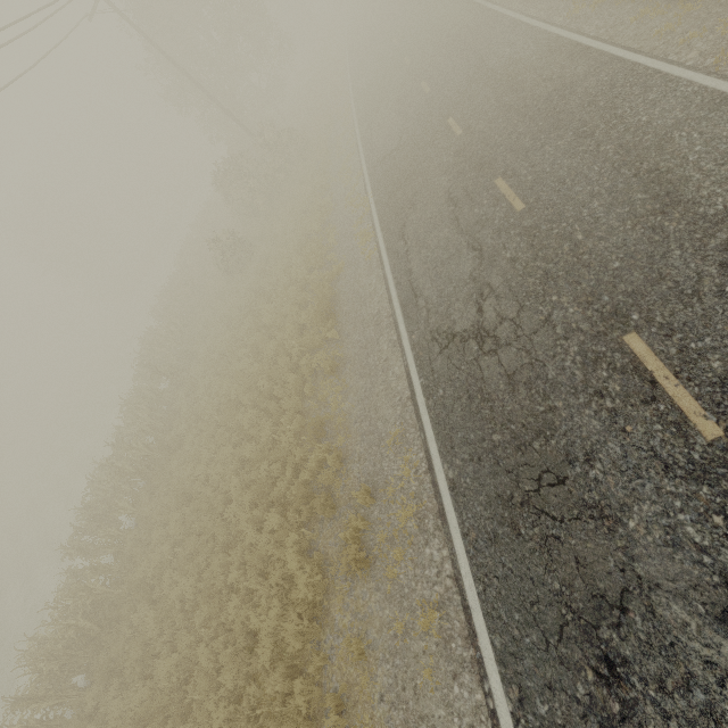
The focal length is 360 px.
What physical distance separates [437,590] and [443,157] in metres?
11.8

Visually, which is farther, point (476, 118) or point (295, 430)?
point (476, 118)

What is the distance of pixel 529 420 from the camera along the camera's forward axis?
19.3ft

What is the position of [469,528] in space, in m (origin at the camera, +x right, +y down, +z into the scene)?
(1.67, 2.61, 5.78)

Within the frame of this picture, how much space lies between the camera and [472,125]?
11273mm

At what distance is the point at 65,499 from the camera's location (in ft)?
81.1

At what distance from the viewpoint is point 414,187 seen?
11930mm

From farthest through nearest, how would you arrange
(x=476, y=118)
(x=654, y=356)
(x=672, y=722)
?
(x=476, y=118) > (x=654, y=356) > (x=672, y=722)

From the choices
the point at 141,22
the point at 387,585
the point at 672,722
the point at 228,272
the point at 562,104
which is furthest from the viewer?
the point at 141,22

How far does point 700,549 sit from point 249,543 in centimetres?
886

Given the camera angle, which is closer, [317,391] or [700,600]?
[700,600]

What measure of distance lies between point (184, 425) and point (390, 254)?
36.0ft

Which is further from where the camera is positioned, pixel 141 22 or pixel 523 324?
pixel 141 22

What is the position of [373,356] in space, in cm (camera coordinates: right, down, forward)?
(26, -20, 962)

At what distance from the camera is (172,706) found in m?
8.18

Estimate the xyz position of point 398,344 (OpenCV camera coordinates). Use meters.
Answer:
(0.87, -0.50, 9.13)

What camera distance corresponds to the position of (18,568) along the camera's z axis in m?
24.0

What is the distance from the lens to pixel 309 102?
29.9m

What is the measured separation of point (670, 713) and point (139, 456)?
17.5 m
